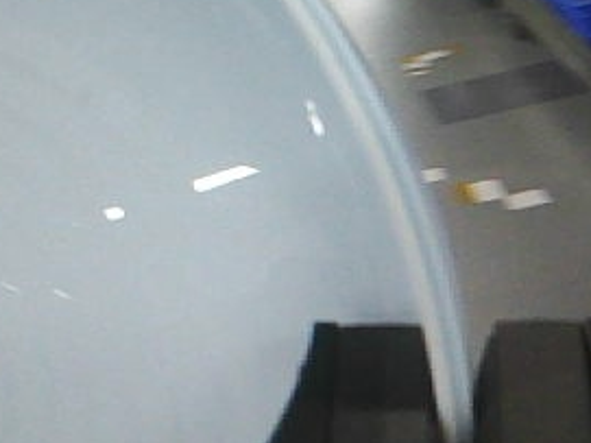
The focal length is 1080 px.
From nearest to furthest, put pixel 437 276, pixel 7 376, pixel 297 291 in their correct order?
pixel 437 276, pixel 297 291, pixel 7 376

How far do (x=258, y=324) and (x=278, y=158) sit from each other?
0.077 feet

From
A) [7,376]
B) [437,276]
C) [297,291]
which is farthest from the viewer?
[7,376]

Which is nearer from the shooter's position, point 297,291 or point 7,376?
point 297,291

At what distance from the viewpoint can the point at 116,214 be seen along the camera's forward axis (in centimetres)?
16.0

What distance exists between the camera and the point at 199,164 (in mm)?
154

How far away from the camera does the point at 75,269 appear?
6.46 inches

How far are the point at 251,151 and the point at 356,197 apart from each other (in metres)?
0.019

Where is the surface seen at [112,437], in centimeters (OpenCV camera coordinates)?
(-2.6, 3.1, 16.5)

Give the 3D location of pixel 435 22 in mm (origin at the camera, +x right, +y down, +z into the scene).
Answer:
(343, -497, 2649)

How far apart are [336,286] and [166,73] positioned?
38 mm

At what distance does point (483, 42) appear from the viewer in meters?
2.512

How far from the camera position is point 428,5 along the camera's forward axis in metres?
2.746

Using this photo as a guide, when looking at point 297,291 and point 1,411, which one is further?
point 1,411

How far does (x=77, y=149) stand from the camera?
16.1 centimetres

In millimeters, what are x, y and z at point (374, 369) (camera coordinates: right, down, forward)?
(8, 15, 108)

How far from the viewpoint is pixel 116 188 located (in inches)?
6.28

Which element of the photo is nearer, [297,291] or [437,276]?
[437,276]

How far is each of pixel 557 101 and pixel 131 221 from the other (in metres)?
2.155

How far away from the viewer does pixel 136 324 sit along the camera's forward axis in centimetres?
16.2

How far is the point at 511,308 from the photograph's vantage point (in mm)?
1725

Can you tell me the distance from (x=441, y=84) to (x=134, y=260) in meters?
2.259

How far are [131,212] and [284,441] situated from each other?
0.070m
